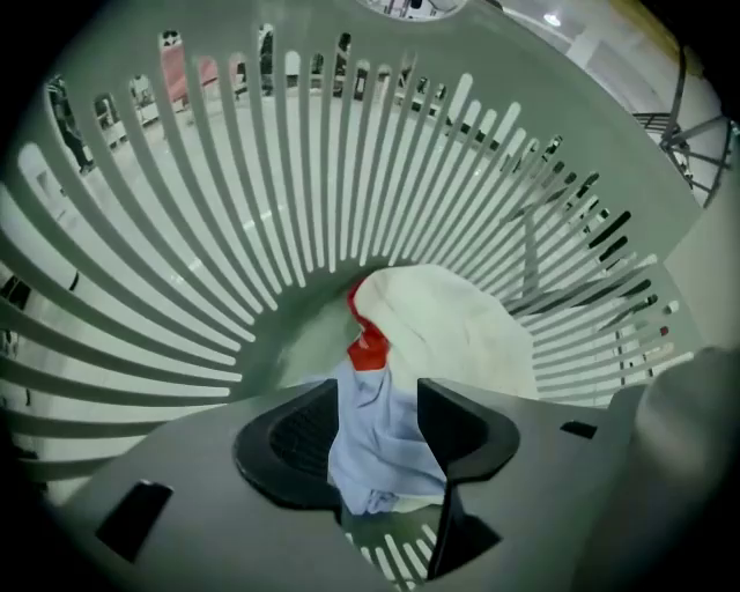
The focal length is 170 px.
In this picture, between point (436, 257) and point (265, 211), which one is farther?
point (436, 257)

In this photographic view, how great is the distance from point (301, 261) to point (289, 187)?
0.074m

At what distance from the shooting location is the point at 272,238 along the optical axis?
0.117 meters

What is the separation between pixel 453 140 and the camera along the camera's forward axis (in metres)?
0.100

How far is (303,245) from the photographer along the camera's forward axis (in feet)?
0.480

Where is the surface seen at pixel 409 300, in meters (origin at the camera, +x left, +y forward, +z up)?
(-0.035, 0.175, -0.005)

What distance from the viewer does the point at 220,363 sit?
10.9cm

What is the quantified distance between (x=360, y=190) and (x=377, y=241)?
0.062 meters

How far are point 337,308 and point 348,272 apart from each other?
0.154 feet

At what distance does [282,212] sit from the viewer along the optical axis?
0.108 m

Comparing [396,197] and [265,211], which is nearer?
[265,211]

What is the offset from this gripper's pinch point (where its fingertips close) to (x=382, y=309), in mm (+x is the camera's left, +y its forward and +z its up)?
(1, 64, 39)

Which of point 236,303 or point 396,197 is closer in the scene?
point 236,303

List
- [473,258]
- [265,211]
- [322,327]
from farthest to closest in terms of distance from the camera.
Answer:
[322,327], [473,258], [265,211]

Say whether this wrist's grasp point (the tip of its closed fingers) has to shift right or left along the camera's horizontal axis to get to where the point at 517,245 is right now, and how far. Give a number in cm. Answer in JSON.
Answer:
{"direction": "right", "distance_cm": 13.0}

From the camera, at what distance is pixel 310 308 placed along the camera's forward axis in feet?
0.671

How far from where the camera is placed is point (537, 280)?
13.9 cm

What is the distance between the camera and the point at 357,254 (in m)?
0.195

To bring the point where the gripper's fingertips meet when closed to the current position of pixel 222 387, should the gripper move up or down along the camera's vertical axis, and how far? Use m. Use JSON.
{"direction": "down", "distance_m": 0.023}

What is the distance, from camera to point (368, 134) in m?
0.095

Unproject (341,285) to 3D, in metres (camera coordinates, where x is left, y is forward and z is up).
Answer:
(0.042, 0.215, 0.012)

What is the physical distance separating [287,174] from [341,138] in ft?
0.141

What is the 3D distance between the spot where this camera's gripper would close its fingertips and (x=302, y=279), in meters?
0.128

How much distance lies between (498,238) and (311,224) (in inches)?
6.89

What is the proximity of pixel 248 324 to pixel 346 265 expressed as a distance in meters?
0.120

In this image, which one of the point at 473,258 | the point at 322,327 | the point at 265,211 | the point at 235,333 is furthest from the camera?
the point at 322,327

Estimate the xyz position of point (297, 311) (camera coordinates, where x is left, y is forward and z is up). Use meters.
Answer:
(0.090, 0.193, -0.020)
